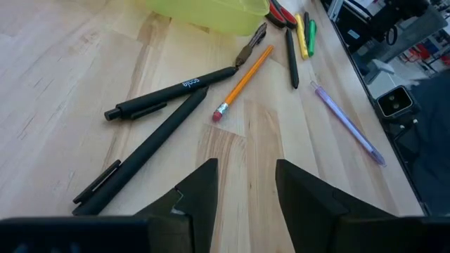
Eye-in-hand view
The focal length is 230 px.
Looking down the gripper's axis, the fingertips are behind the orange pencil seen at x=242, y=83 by 5.6in.
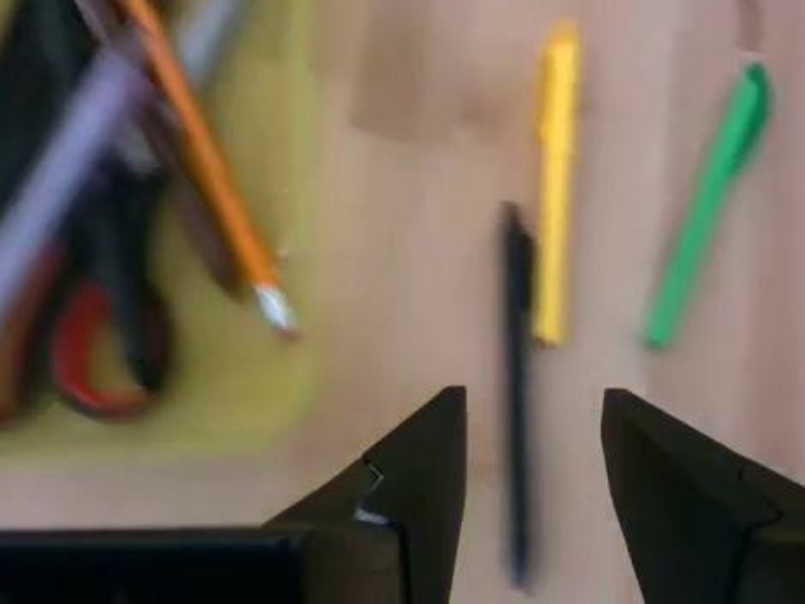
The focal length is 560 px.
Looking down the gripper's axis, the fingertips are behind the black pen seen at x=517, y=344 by 4.0in.
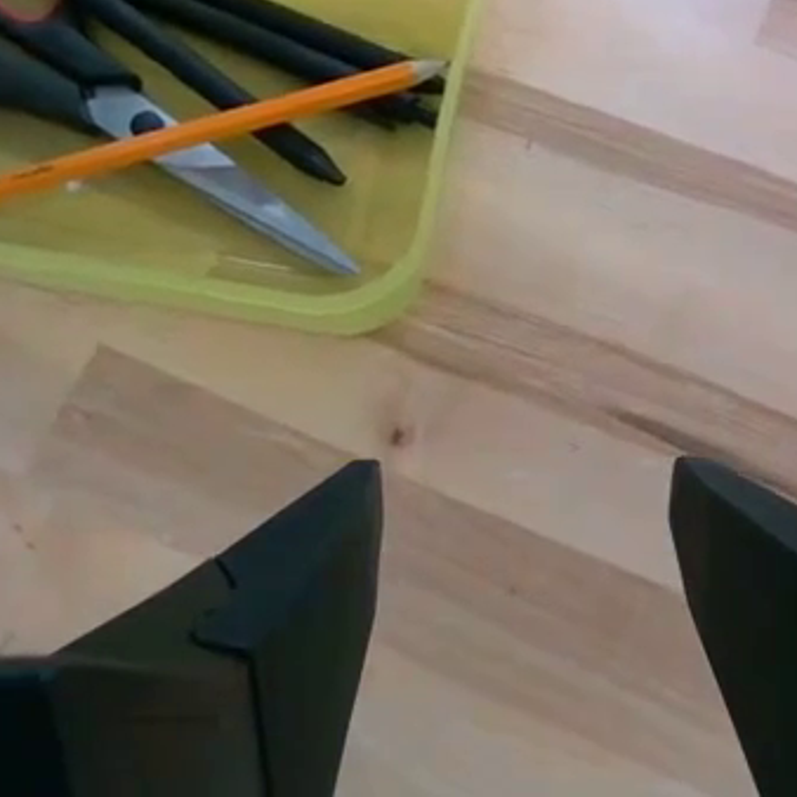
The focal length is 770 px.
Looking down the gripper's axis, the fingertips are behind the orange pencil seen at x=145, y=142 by 5.5in.
